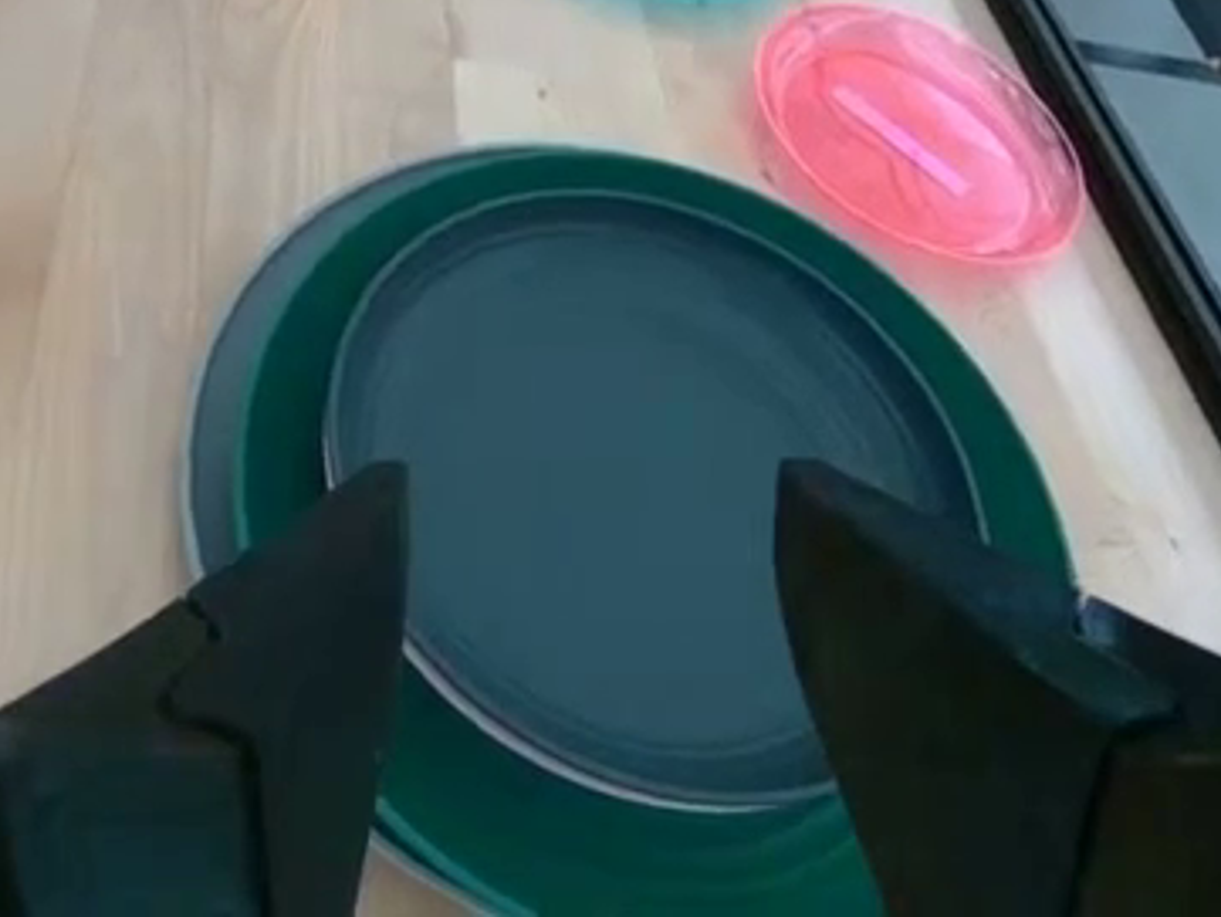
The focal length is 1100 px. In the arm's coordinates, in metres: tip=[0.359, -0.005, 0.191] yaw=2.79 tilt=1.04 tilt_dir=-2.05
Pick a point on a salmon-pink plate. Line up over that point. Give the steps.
Salmon-pink plate: pixel (918, 137)
Going straight down, the gripper lands at: (347, 897)
Offset right in the picture ~ 0.234 m
Offset up in the picture ~ 0.322 m
Picture right, in the arm's axes = (cos(yaw), sin(yaw)) = (cos(2.79), sin(2.79)) = (-0.939, 0.344)
Picture up, in the arm's axes = (-sin(yaw), cos(yaw)) = (-0.344, -0.939)
Move = offset right * picture right + offset up * picture up = 0.234 * (-0.939, 0.344) + 0.322 * (-0.344, -0.939) = (-0.330, -0.222) m
Target = tip + move = (0.359, -0.005) + (-0.330, -0.222) = (0.029, -0.227) m
Distance to move = sqrt((-0.330)**2 + (-0.222)**2) = 0.398 m
Lined up before the move (within 0.02 m)? 0.398 >= 0.02, so no
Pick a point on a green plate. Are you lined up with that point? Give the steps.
Green plate: pixel (525, 837)
Going straight down, the gripper lands at: (347, 897)
Offset right in the picture ~ 0.035 m
Offset up in the picture ~ 0.007 m
Picture right, in the arm's axes = (cos(yaw), sin(yaw)) = (cos(2.79), sin(2.79)) = (-0.939, 0.344)
Picture up, in the arm's axes = (-sin(yaw), cos(yaw)) = (-0.344, -0.939)
Move = offset right * picture right + offset up * picture up = 0.035 * (-0.939, 0.344) + 0.007 * (-0.344, -0.939) = (-0.035, 0.005) m
Target = tip + move = (0.359, -0.005) + (-0.035, 0.005) = (0.324, 0.000) m
Distance to move = sqrt((-0.035)**2 + 0.005**2) = 0.035 m
Lined up (within 0.02 m)? 0.035 >= 0.02, so no
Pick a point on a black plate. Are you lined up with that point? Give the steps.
Black plate: pixel (600, 356)
Going straight down, the gripper lands at: (347, 897)
Offset right in the picture ~ 0.065 m
Offset up in the picture ~ 0.154 m
Picture right, in the arm's axes = (cos(yaw), sin(yaw)) = (cos(2.79), sin(2.79)) = (-0.939, 0.344)
Picture up, in the arm's axes = (-sin(yaw), cos(yaw)) = (-0.344, -0.939)
Move = offset right * picture right + offset up * picture up = 0.065 * (-0.939, 0.344) + 0.154 * (-0.344, -0.939) = (-0.114, -0.122) m
Target = tip + move = (0.359, -0.005) + (-0.114, -0.122) = (0.245, -0.127) m
Distance to move = sqrt((-0.114)**2 + (-0.122)**2) = 0.167 m
Lined up (within 0.02 m)? 0.167 >= 0.02, so no
